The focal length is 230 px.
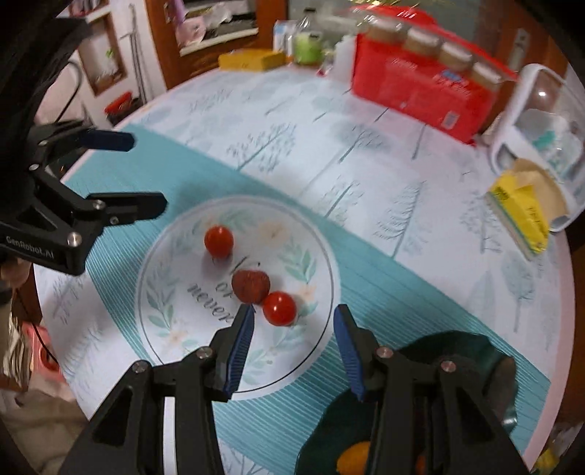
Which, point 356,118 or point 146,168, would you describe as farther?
point 356,118

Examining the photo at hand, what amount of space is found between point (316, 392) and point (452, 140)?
0.484m

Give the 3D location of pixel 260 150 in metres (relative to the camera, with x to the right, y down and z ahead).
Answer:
(-0.044, -0.136, 0.279)

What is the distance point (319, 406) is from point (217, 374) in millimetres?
121

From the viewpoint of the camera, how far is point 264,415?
0.469ft

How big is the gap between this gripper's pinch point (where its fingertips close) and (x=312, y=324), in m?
0.058

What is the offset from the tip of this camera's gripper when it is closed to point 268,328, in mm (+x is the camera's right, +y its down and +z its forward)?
(-22, 28, 48)

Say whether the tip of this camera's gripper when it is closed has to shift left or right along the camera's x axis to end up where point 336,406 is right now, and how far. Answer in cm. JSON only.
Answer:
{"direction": "right", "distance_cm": 2.9}

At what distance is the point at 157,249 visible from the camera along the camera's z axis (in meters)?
0.210

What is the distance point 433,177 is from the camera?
266 mm

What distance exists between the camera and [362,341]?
0.087 metres

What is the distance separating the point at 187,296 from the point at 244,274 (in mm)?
69

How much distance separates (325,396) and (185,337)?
0.424 feet

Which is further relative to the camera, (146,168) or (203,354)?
(146,168)

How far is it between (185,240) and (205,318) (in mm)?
87

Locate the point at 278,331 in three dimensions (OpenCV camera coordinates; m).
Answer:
(-0.013, 0.066, 0.177)

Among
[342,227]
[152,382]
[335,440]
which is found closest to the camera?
[152,382]

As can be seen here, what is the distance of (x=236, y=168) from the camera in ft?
0.862

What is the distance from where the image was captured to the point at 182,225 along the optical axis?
224 millimetres

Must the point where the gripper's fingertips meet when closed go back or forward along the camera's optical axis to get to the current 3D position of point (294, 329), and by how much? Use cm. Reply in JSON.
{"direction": "forward", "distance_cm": 4.8}

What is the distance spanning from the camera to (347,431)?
12.5cm

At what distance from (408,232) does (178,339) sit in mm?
255

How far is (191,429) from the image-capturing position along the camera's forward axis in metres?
0.042

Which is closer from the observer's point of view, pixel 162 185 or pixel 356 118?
pixel 162 185

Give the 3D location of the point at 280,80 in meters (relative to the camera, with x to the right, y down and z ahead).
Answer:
(-0.031, -0.402, 0.414)

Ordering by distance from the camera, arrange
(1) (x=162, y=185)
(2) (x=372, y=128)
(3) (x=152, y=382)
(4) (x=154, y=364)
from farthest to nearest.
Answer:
1. (2) (x=372, y=128)
2. (1) (x=162, y=185)
3. (4) (x=154, y=364)
4. (3) (x=152, y=382)

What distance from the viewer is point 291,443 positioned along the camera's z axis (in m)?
0.131
